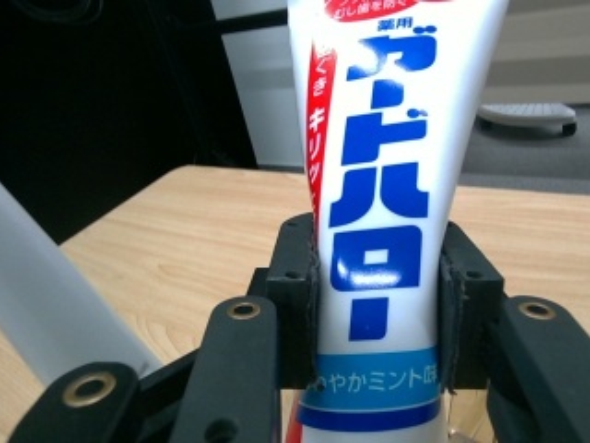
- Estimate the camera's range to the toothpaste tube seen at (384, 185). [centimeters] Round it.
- It's roughly 8 cm from the lens.
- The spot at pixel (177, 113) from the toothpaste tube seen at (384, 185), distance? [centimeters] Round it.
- 148 cm
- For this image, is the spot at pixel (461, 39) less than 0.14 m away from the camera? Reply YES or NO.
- YES.
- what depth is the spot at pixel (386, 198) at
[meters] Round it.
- Looks like 0.08 m.
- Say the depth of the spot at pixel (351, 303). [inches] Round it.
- Its depth is about 3 in.
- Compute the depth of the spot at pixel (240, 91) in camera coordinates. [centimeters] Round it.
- The camera is 160 cm from the spot at pixel (240, 91).
